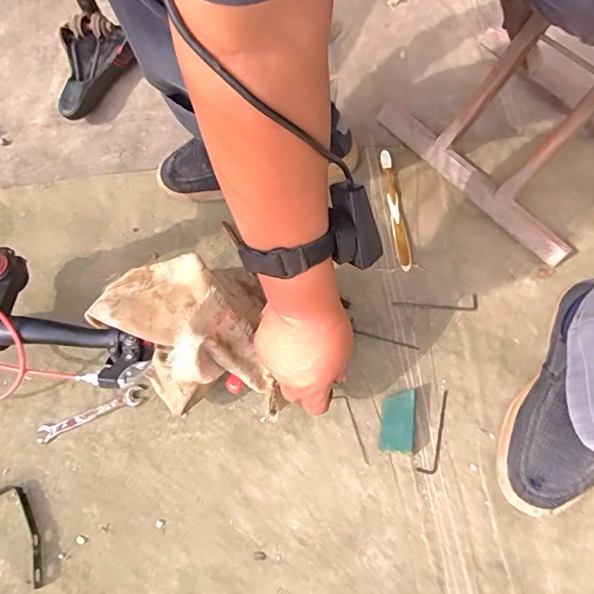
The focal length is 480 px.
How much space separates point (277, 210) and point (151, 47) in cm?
21.3

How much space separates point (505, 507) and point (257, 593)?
25.7cm

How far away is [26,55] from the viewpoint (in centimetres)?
79.6

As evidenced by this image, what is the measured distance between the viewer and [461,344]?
0.56 metres

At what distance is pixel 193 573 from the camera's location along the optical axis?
45.5cm

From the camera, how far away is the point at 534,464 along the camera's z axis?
460mm

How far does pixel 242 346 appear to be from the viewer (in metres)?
0.47

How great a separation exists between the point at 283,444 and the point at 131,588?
0.19 meters

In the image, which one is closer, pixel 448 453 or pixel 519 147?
pixel 448 453

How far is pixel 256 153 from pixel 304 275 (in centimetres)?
10.9

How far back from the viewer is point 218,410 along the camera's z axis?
526mm

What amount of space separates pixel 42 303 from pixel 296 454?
1.183ft

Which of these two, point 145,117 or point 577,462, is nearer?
point 577,462

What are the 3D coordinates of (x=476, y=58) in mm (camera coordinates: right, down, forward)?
(288, -381, 763)

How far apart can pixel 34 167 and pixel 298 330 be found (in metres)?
0.53

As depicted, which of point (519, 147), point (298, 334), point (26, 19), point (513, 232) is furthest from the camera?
point (26, 19)

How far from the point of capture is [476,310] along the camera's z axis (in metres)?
0.58

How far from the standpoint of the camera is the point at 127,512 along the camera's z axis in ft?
1.57

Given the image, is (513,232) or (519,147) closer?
(513,232)

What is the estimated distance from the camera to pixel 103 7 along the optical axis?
27.41 inches

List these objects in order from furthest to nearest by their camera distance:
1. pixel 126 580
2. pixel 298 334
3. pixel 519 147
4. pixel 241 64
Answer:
1. pixel 519 147
2. pixel 126 580
3. pixel 298 334
4. pixel 241 64

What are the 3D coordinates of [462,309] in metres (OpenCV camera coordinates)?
(0.202, 0.016, 0.581)

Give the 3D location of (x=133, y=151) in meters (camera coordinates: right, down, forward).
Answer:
(-0.239, -0.213, 0.696)
